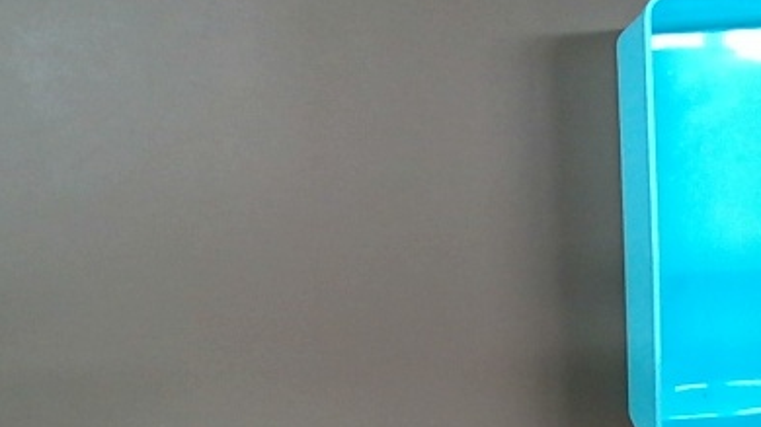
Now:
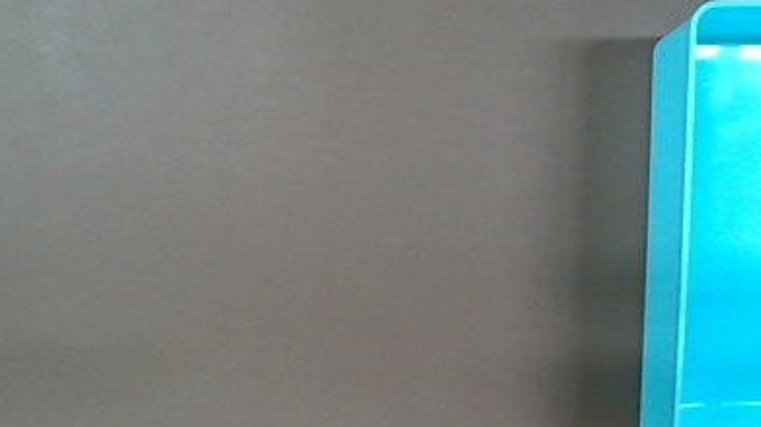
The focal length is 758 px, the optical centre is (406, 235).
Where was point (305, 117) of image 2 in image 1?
[283, 128]
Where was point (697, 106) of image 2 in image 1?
[663, 94]
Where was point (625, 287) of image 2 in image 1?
[605, 275]
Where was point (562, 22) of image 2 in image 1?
[527, 21]
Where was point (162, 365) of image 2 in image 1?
[159, 377]
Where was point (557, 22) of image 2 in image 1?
[521, 21]
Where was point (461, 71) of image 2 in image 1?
[431, 74]
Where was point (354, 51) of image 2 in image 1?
[326, 61]
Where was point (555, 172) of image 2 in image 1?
[529, 167]
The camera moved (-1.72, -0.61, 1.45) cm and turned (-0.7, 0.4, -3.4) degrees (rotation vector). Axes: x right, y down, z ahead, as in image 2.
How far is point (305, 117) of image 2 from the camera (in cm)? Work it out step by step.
Same point in image 1: (283, 128)
Lens distortion: small
Corrected for the turn = (283, 128) rotated by (0.7, -0.4, 3.4) degrees = (284, 111)
Parallax in x = 284 - 305 = -21 px
Pixels from centre = 284 - 406 = -122 px
Depth = (focal length * move right - pixels from centre * move ahead) / parallax = (758 * (-1.72) - (-122) * 1.45) / (-21) = (-1303.76 - (-176.9)) / (-21) = -1126.86 / (-21) = 53.7 cm
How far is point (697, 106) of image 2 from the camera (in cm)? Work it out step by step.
Same point in image 1: (663, 94)
Lens distortion: small
Corrected for the turn = (663, 94) rotated by (0.7, -0.4, 3.4) degrees = (666, 100)
Parallax in x = 666 - 697 = -31 px
Pixels from centre = 666 - 406 = 260 px
Depth = (focal length * move right - pixels from centre * move ahead) / parallax = (758 * (-1.72) - 260 * 1.45) / (-31) = (-1303.76 - 377) / (-31) = -1680.76 / (-31) = 54.2 cm
